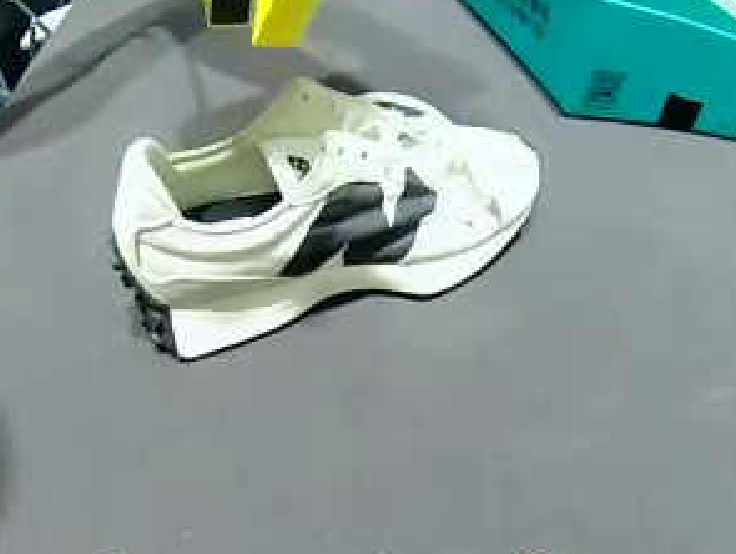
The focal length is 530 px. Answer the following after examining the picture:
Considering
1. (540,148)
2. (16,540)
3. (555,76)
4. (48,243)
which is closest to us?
(16,540)

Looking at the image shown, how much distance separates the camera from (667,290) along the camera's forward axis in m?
0.363

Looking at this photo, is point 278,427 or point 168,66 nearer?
point 278,427

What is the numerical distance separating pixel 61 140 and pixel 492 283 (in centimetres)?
42.3

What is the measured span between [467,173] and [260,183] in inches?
4.98

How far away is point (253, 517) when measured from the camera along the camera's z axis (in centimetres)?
24.1

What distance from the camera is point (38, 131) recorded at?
1.542 ft

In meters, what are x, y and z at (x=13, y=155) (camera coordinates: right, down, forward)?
(-0.350, -0.142, 0.443)

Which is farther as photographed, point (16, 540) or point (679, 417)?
point (679, 417)

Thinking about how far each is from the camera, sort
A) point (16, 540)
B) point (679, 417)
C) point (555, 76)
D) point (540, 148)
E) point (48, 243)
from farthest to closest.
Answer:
point (555, 76)
point (540, 148)
point (48, 243)
point (679, 417)
point (16, 540)

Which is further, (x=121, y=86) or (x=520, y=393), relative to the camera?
(x=121, y=86)

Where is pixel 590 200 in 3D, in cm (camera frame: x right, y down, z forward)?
(18.8, -7.1, 42.2)

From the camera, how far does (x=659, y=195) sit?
44.0cm

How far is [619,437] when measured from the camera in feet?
0.923

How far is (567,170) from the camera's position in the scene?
0.446 metres

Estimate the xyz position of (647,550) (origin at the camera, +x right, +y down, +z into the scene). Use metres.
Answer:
(0.161, 0.142, 0.236)

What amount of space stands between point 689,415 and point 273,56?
0.531 m

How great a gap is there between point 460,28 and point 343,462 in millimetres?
592

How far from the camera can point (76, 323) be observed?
31.4 centimetres

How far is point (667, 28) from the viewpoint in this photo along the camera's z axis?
42.9 centimetres

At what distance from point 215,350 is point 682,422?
300 millimetres

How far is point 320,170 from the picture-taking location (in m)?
0.266

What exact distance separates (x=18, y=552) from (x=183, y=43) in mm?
583
